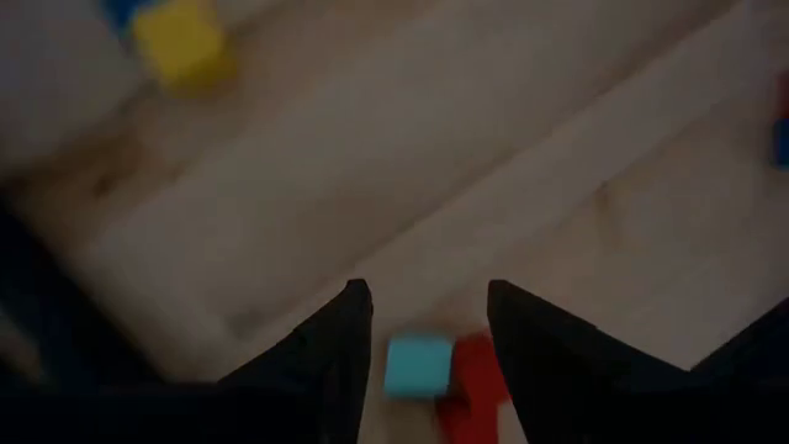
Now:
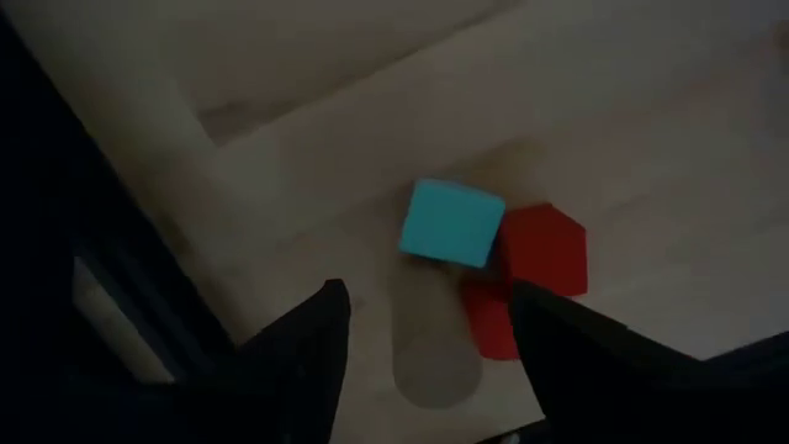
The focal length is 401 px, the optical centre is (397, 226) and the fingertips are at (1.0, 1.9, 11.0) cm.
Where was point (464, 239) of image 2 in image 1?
[429, 377]
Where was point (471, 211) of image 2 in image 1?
[430, 356]
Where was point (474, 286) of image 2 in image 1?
[445, 402]
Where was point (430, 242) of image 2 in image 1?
[407, 383]
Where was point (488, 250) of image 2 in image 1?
[448, 381]
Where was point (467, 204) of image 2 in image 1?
[427, 352]
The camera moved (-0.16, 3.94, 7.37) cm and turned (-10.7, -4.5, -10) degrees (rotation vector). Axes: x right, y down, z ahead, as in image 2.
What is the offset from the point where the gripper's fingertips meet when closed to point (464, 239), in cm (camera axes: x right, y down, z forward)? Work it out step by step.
In image 1: (429, 377)
Lens distortion: small
Corrected for the turn = (429, 377) rotated by (10.7, 4.5, 10) degrees = (439, 303)
Disparity in y = 303 - 239 = 64 px
Pixels from centre = 303 - 226 = 77 px
Depth = (focal length * move down - pixels from centre * move ahead) / disparity = (401 * 3.94 - 77 * 7.37) / 64 = (1579.94 - 567.49) / 64 = 1012.45 / 64 = 15.8 cm
Right of the camera = (x - centre x) * depth / focal length = (464 - 397) * 15.8 / 401 = 2.6 cm
Down from the camera = (y - centre y) * depth / focal length = (239 - 226) * 15.8 / 401 = 0.5 cm
From the fingertips = (right, down, depth) - fingertips = (2.6, 0.5, 15.8) - (1.0, 1.9, 11.0) = (1.6, -1.4, 4.8) cm
Would closing now pinch that exact spot? no
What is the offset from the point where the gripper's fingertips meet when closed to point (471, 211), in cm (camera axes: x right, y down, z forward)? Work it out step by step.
In image 1: (430, 356)
Lens distortion: small
Corrected for the turn = (430, 356) rotated by (10.7, 4.5, 10) degrees = (444, 284)
Disparity in y = 284 - 211 = 73 px
Pixels from centre = 284 - 226 = 58 px
Depth = (focal length * move down - pixels from centre * move ahead) / disparity = (401 * 3.94 - 58 * 7.37) / 73 = (1579.94 - 427.46) / 73 = 1152.48 / 73 = 15.8 cm
Right of the camera = (x - centre x) * depth / focal length = (471 - 397) * 15.8 / 401 = 2.9 cm
Down from the camera = (y - centre y) * depth / focal length = (211 - 226) * 15.8 / 401 = -0.6 cm
From the fingertips = (right, down, depth) - fingertips = (2.9, -0.6, 15.8) - (1.0, 1.9, 11.0) = (1.9, -2.5, 4.8) cm
Would closing now pinch that exact spot? no
